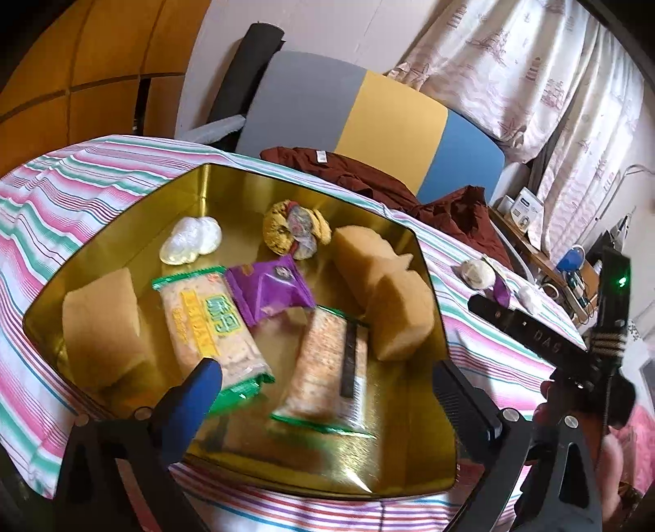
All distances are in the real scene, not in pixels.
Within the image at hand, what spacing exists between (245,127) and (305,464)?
3.422 ft

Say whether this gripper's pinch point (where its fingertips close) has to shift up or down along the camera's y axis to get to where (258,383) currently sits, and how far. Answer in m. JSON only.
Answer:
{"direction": "down", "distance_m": 0.022}

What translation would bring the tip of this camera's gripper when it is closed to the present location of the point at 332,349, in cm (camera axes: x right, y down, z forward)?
(0.5, 0.7, 3.3)

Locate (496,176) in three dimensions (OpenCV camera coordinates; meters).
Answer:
(0.804, -0.515, 0.895)

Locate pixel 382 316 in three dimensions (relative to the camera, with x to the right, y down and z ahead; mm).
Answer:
(45, 24, 191)

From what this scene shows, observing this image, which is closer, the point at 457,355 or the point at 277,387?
the point at 277,387

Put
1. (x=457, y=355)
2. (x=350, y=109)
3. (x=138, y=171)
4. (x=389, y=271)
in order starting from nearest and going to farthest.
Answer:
(x=389, y=271) < (x=457, y=355) < (x=138, y=171) < (x=350, y=109)

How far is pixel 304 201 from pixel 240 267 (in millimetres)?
139

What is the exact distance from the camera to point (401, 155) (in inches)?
34.01

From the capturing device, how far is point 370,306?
0.211m

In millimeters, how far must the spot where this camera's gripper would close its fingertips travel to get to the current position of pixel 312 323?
48

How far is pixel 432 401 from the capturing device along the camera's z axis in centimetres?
15.3

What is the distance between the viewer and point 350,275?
24.1 centimetres

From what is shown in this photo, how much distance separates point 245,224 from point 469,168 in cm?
104.1

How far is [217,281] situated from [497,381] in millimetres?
315

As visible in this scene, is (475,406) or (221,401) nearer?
(475,406)

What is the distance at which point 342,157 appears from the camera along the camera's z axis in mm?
858

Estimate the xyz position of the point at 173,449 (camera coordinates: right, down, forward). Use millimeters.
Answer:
(-50, 54, 58)

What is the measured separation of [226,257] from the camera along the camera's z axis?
232 mm

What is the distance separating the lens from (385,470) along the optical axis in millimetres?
137

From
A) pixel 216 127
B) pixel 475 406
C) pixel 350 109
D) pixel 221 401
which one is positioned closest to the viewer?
pixel 475 406

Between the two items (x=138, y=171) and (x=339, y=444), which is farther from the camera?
(x=138, y=171)

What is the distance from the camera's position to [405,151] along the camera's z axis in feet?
2.799

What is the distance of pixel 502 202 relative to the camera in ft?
3.935

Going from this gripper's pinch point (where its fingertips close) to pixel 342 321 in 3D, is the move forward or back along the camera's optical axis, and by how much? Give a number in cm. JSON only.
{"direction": "forward", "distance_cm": 6.1}

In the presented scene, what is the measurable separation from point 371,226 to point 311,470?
0.262 m

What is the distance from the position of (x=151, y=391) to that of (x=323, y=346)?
0.121 metres
